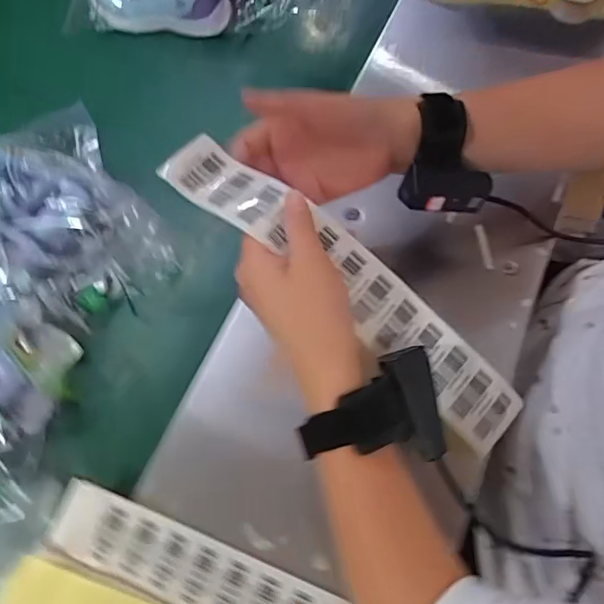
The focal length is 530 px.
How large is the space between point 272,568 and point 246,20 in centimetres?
57.6

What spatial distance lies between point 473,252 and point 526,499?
234 millimetres

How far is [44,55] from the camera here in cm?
87.7

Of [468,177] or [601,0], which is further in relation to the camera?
[601,0]

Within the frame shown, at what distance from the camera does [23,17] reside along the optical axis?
836 mm

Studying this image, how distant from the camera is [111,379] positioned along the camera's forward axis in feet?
1.641

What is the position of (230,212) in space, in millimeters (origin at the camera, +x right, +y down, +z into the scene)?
(-49, -61, 362)

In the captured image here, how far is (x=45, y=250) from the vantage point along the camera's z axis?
500mm

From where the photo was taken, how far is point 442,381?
1.238 feet

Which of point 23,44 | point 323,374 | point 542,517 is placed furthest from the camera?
point 23,44

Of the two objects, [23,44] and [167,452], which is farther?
[23,44]

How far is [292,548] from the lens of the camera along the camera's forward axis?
1.306 feet

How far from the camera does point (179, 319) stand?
0.525m

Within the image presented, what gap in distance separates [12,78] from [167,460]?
794 millimetres

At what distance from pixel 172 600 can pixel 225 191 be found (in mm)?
296

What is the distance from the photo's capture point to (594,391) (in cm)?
38.6

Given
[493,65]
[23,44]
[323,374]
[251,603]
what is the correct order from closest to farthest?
[323,374]
[251,603]
[493,65]
[23,44]

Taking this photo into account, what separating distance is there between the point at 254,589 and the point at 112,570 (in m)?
0.106

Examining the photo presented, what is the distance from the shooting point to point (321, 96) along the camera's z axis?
0.397 m

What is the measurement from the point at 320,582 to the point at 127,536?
14.9cm

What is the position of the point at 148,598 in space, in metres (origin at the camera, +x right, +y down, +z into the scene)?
(-0.111, 0.214, 0.383)

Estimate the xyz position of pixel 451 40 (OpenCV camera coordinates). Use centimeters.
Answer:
(19.8, -34.6, 70.4)

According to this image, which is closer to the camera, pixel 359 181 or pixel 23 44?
pixel 359 181
